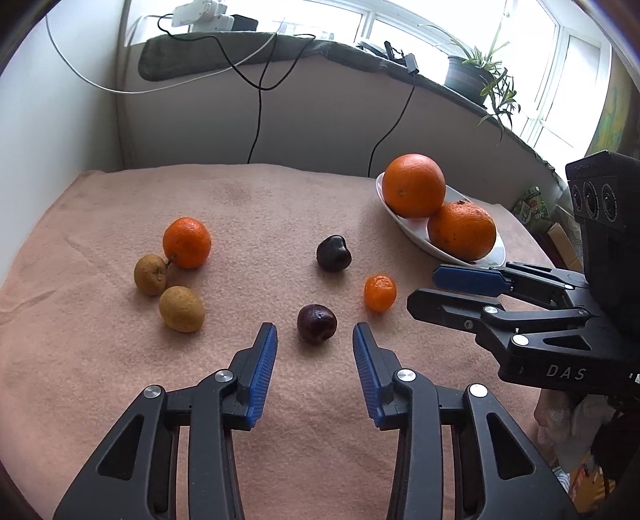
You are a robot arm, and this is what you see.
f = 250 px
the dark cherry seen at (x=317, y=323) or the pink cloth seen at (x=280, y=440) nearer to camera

the pink cloth

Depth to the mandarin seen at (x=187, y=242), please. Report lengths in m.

0.15 metres

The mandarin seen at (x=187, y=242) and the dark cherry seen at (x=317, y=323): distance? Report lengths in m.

0.10 metres

